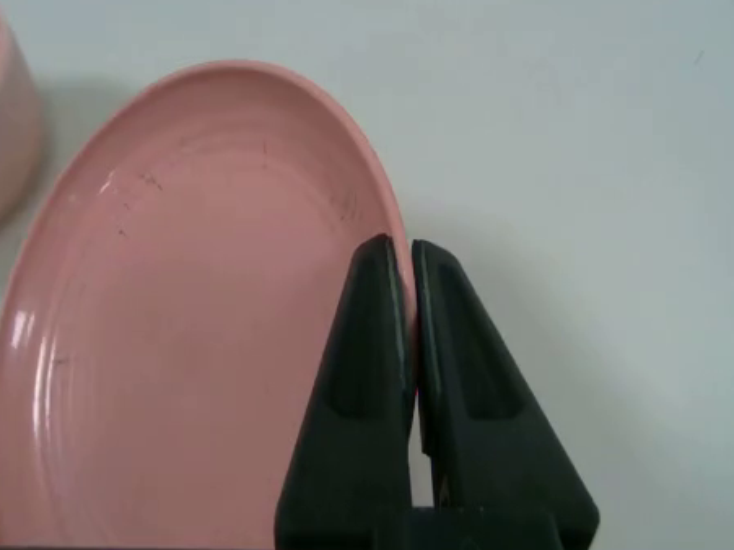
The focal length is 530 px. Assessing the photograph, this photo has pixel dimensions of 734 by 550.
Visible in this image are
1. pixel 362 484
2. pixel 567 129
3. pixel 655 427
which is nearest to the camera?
pixel 362 484

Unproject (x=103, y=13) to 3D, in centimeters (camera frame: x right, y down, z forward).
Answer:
(-19.5, -19.4, 38.8)

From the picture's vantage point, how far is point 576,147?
0.29 m

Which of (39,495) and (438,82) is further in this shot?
(438,82)

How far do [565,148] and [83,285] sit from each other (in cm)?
24.9

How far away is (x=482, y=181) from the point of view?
29.0 cm

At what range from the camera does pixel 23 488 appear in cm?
16.8

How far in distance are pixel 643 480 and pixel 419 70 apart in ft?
0.78

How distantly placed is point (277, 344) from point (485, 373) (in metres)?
0.07

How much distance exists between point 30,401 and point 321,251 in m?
0.12

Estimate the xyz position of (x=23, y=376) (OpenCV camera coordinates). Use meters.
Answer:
(-0.118, 0.035, 0.181)

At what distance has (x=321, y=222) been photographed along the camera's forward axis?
0.14 meters

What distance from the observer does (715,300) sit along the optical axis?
0.826ft

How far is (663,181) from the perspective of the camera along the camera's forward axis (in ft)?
0.90

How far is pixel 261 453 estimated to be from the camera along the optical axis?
5.65 inches

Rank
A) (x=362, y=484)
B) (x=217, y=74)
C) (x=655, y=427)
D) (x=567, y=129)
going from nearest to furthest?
(x=362, y=484) < (x=217, y=74) < (x=655, y=427) < (x=567, y=129)

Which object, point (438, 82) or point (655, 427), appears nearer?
point (655, 427)

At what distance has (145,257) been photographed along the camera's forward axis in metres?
0.18

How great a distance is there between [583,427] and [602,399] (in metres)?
0.02

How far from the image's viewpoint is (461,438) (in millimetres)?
75

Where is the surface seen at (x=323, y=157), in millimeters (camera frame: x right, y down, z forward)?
(-12, -32, 142)

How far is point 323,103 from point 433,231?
153mm

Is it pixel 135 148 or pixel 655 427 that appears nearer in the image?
pixel 135 148
